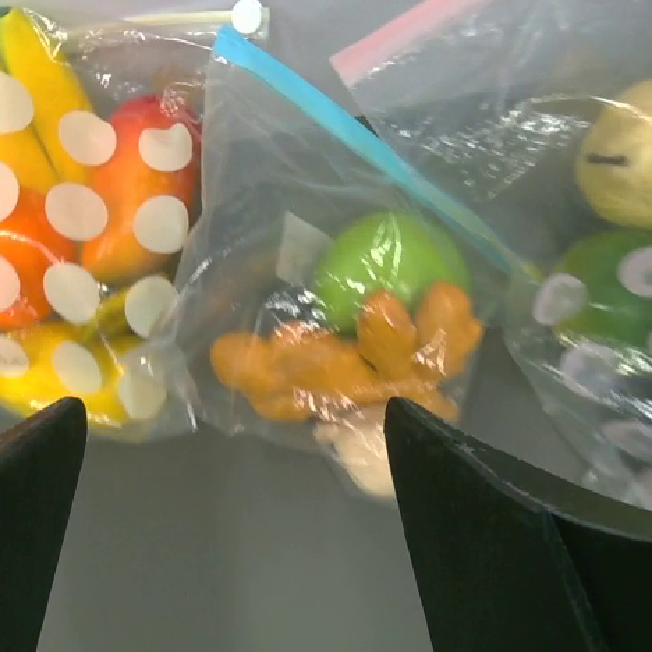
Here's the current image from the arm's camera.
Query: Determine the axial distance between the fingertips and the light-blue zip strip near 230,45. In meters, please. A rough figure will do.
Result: 0.17 m.
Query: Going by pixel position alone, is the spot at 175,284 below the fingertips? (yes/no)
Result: No.
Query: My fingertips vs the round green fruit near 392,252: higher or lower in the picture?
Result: Lower.
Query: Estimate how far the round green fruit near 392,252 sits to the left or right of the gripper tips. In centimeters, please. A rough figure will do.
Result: 7 cm right.
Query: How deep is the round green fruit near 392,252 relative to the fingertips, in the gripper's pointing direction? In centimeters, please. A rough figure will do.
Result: 11 cm.
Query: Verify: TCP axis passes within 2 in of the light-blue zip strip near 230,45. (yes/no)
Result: Yes.
